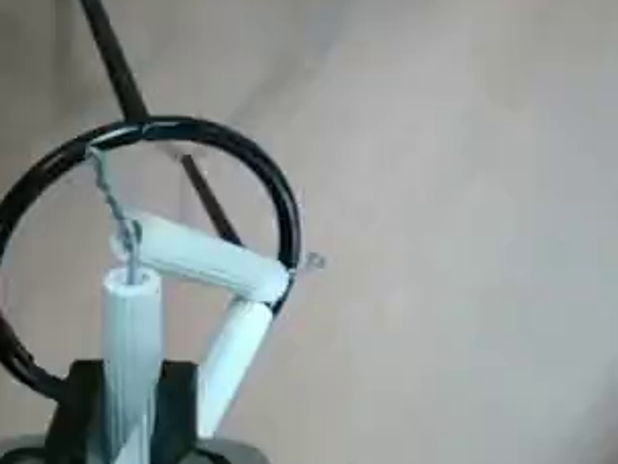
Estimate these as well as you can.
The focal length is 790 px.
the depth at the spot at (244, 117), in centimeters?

32.7

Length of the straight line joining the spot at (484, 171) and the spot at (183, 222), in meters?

0.157

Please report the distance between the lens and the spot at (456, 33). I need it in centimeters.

35.6

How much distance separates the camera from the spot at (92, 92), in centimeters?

29.0

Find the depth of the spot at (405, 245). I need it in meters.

0.408

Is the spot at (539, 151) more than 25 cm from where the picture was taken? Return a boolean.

true

